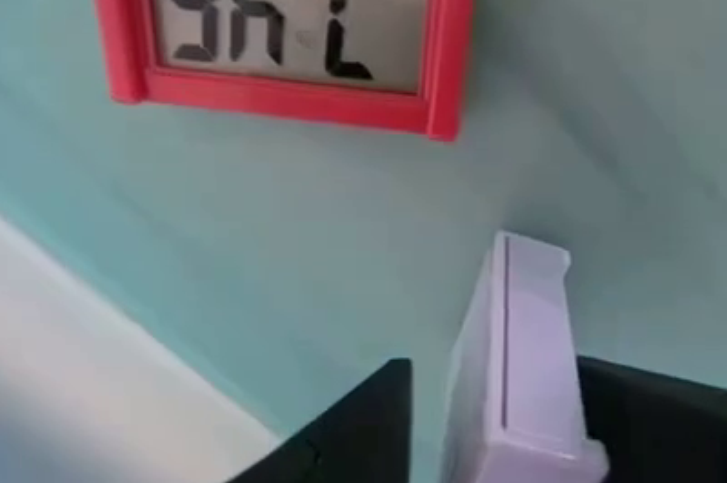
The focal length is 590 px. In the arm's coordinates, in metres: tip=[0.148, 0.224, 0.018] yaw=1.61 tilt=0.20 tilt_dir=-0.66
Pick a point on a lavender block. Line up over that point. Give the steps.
Lavender block: pixel (507, 414)
Spot straight below the gripper: (497, 385)
Offset right in the picture ~ 0.003 m
Offset up in the picture ~ 0.013 m (as if seen from straight overhead; perspective puts the point's pixel below the landing spot)
Picture right, in the arm's axes = (cos(yaw), sin(yaw)) = (cos(1.61), sin(1.61)) = (-0.039, 0.999)
Picture up, in the arm's axes = (-sin(yaw), cos(yaw)) = (-0.999, -0.039)
Move = offset right * picture right + offset up * picture up = 0.003 * (-0.039, 0.999) + 0.013 * (-0.999, -0.039) = (-0.013, 0.002) m
New position = tip + move = (0.148, 0.224) + (-0.013, 0.002) = (0.135, 0.226) m
Distance to move = sqrt((-0.013)**2 + 0.002**2) = 0.013 m
Lined up before moving (within 0.02 m)? 0.013 < 0.02, so yes
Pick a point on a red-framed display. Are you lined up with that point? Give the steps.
Red-framed display: pixel (289, 42)
Spot straight below the gripper: (497, 385)
Offset right in the picture ~ -0.038 m
Offset up in the picture ~ 0.058 m
Picture right, in the arm's axes = (cos(yaw), sin(yaw)) = (cos(1.61), sin(1.61)) = (-0.039, 0.999)
Picture up, in the arm's axes = (-sin(yaw), cos(yaw)) = (-0.999, -0.039)
Move = offset right * picture right + offset up * picture up = -0.038 * (-0.039, 0.999) + 0.058 * (-0.999, -0.039) = (-0.056, -0.040) m
New position = tip + move = (0.148, 0.224) + (-0.056, -0.040) = (0.092, 0.184) m
Distance to move = sqrt((-0.056)**2 + (-0.040)**2) = 0.069 m
Lined up (within 0.02 m)? 0.069 >= 0.02, so no
